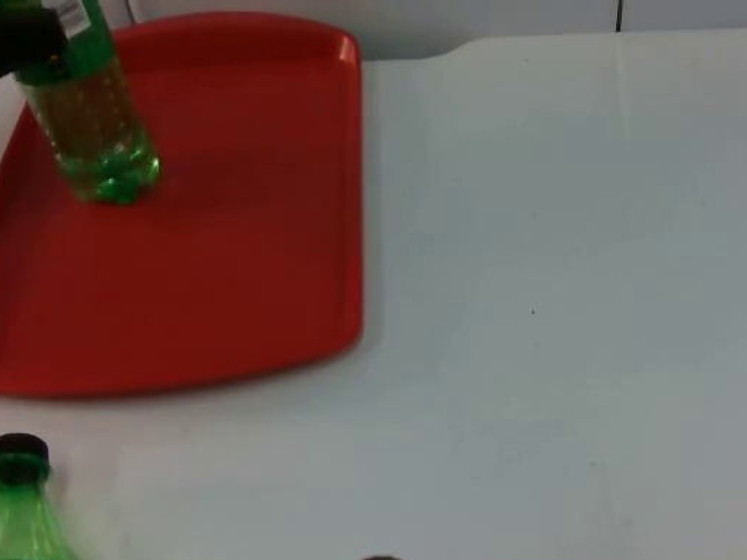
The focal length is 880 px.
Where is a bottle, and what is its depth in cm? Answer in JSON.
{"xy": [76, 93], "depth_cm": 54.3}
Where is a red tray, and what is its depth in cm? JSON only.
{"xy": [222, 277], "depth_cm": 56.2}
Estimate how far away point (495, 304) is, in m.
0.535
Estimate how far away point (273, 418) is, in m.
0.490
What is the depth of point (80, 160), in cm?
58.2
